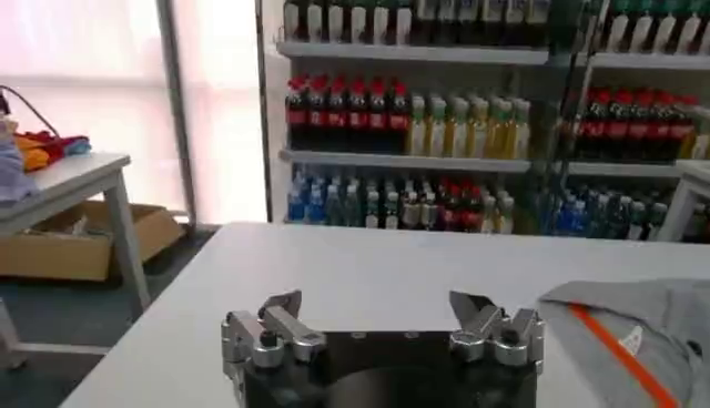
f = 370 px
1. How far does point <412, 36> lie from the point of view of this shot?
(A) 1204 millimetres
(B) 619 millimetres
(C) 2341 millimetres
A
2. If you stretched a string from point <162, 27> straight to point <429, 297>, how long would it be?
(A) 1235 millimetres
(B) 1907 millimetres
B
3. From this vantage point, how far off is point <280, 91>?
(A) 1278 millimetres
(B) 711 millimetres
A
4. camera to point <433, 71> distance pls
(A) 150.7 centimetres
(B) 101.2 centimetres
A
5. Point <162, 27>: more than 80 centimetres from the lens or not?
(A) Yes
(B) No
A
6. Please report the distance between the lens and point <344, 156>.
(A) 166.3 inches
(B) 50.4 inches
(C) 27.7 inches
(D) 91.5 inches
B
